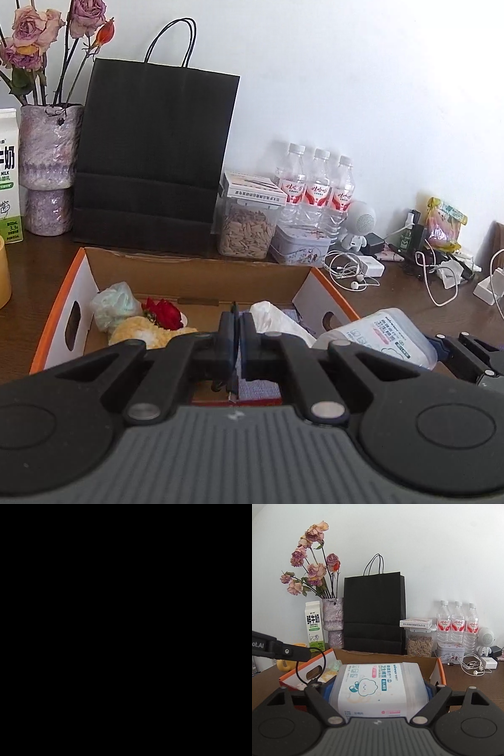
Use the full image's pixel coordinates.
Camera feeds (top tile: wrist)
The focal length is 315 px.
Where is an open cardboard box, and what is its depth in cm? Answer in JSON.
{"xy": [88, 273], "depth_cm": 36.2}
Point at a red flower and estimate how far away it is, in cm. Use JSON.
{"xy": [166, 313], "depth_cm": 31.5}
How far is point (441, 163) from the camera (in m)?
0.746
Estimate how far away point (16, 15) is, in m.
0.261
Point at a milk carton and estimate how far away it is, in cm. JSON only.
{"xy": [0, 172], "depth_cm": 39.5}
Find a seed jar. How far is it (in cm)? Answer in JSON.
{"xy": [245, 230], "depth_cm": 57.4}
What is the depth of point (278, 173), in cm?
64.5
